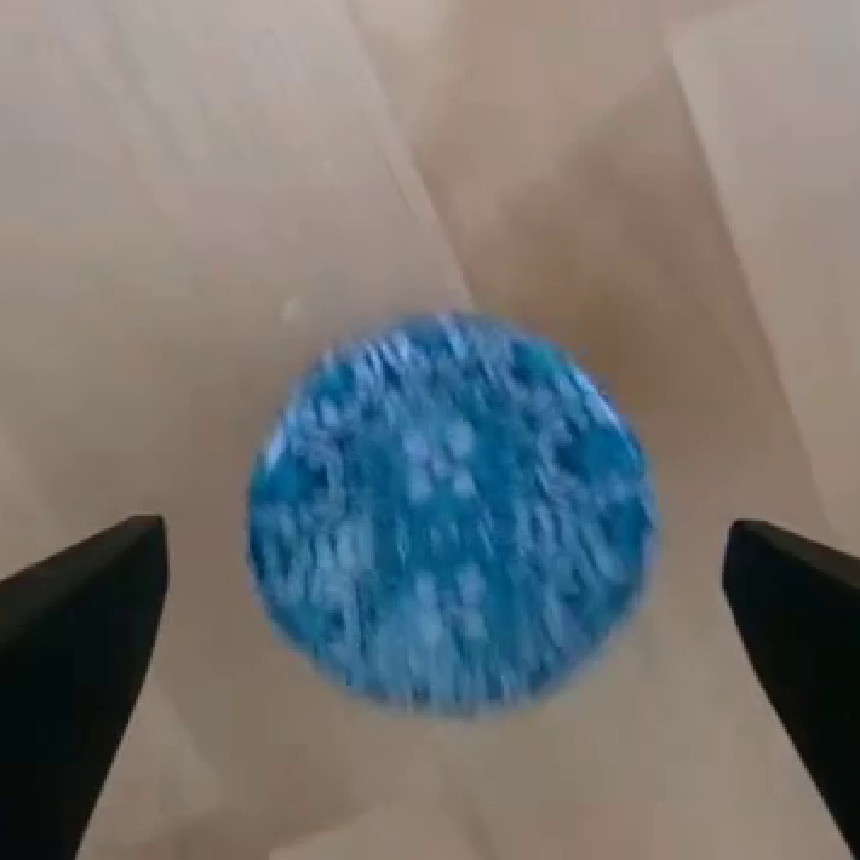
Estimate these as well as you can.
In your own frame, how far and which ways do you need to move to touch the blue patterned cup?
Should be 0.000 m left, 0.003 m up and 0.007 m forward.

